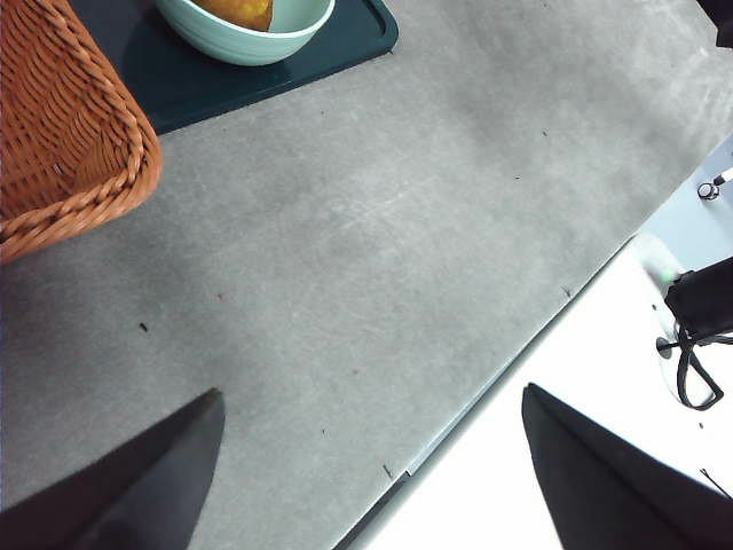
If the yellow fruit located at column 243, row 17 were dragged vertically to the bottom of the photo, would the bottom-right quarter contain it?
No.
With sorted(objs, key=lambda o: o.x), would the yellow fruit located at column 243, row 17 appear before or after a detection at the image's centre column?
Before.
